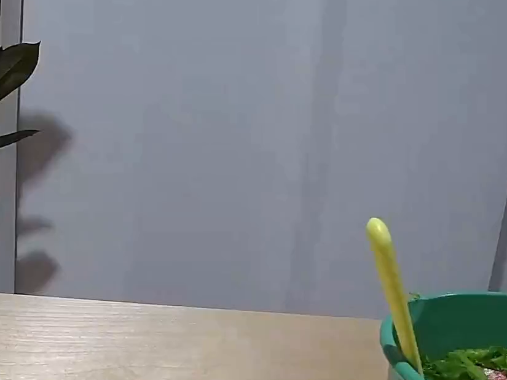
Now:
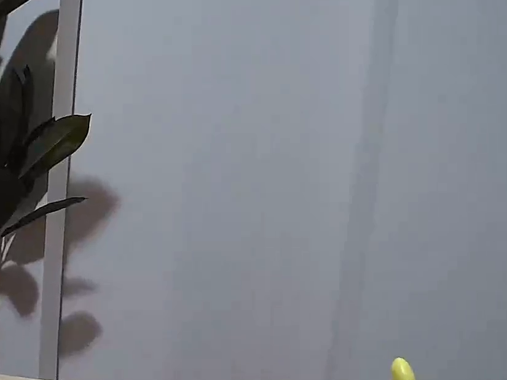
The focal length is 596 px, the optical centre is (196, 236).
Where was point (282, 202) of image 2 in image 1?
[239, 134]
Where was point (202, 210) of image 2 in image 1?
[157, 144]
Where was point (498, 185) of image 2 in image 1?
[452, 112]
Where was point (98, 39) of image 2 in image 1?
out of view
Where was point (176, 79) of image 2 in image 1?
[128, 7]
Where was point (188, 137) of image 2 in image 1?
[141, 68]
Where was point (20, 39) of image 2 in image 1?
out of view
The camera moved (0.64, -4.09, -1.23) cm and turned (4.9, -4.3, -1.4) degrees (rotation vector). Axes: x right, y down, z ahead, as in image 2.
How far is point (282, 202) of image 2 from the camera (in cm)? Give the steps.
Match in image 1: (239, 134)
Lens distortion: small
Corrected for the turn = (239, 134) rotated by (-4.9, 4.3, 1.4) degrees = (285, 187)
Disparity in y = 187 - 202 = -15 px
Pixels from centre = 187 - 236 = -49 px
Depth = (focal length × move down - pixels from centre × move ahead) / disparity = (596 × (-4.09) - (-49) × (-1.23)) / (-15) = (-2437.64 - 60.27) / (-15) = -2497.91 / (-15) = 166.5 cm
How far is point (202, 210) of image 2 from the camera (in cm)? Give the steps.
Match in image 1: (157, 144)
Lens distortion: small
Corrected for the turn = (157, 144) rotated by (-4.9, 4.3, 1.4) degrees = (204, 195)
Disparity in y = 195 - 210 = -15 px
Pixels from centre = 195 - 236 = -41 px
Depth = (focal length × move down - pixels from centre × move ahead) / disparity = (596 × (-4.09) - (-41) × (-1.23)) / (-15) = (-2437.64 - 50.43) / (-15) = -2488.07 / (-15) = 165.9 cm
